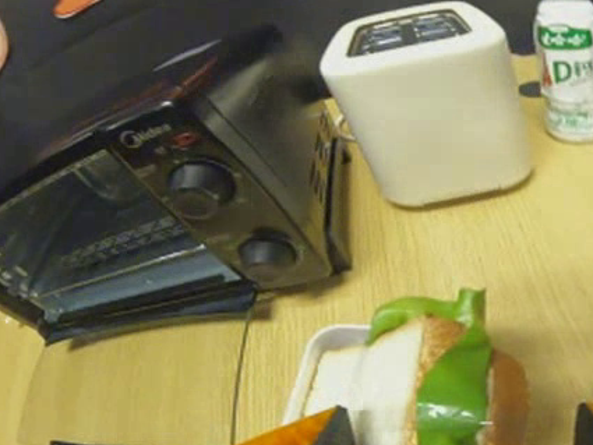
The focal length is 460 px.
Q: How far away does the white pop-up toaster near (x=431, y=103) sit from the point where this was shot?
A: around 10.8 in
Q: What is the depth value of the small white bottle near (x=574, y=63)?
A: around 11.5 in
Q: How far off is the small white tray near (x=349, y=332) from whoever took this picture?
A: around 10.2 in
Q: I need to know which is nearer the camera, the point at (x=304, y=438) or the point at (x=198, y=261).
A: the point at (x=304, y=438)
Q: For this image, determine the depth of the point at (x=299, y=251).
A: around 11.4 in
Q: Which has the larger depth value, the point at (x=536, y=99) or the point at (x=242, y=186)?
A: the point at (x=536, y=99)
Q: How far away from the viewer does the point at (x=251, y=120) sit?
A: around 10.4 in
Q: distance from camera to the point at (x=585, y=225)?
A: around 10.5 in
